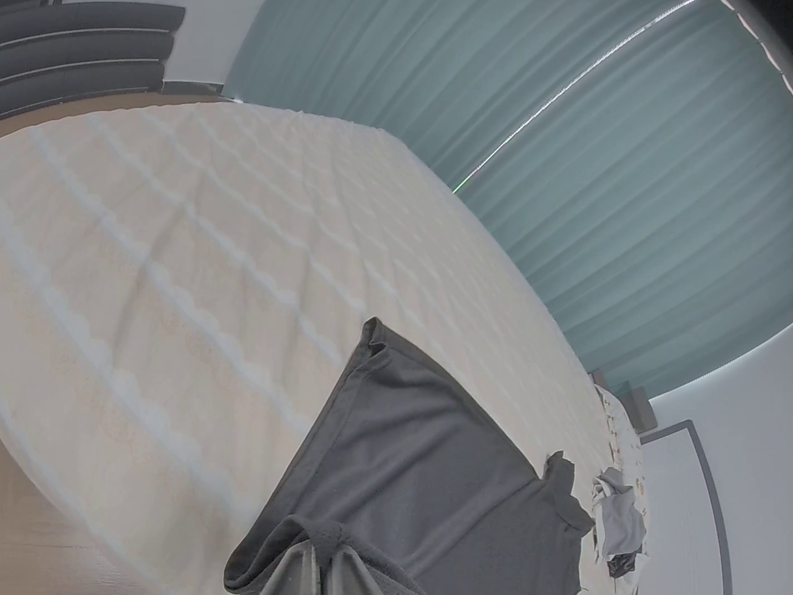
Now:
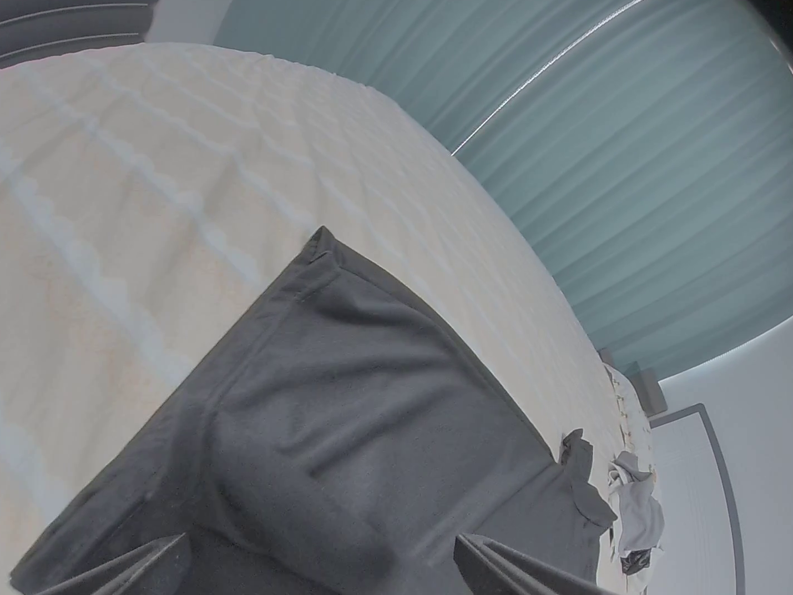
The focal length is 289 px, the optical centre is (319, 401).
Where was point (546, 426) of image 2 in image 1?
[532, 449]
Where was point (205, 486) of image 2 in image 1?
[329, 495]
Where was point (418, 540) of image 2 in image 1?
[439, 528]
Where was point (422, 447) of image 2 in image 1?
[440, 469]
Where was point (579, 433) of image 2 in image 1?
[560, 454]
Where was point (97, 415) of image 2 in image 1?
[265, 456]
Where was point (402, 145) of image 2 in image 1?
[416, 200]
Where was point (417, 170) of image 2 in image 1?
[429, 229]
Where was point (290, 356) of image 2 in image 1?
[364, 414]
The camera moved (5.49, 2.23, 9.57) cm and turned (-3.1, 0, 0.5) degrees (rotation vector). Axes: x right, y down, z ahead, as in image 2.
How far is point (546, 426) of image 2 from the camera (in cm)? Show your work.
In image 1: (532, 449)
Lens distortion: too large to triangulate
Depth by eye: about 32.7 cm
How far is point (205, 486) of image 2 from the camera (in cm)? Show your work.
In image 1: (329, 495)
Lens distortion: small
With the camera's turn undone = (329, 495) rotated by (3.1, 0, -0.5) degrees = (330, 478)
Parallax in x = 330 - 205 = 125 px
Pixels from centre = 330 - 319 = 11 px
Depth = (focal length * move right - pixels from centre * move ahead) / parallax = (289 * 5.49 - 11 * 9.57) / 125 = (1586.61 - 105.27) / 125 = 1481.34 / 125 = 11.9 cm
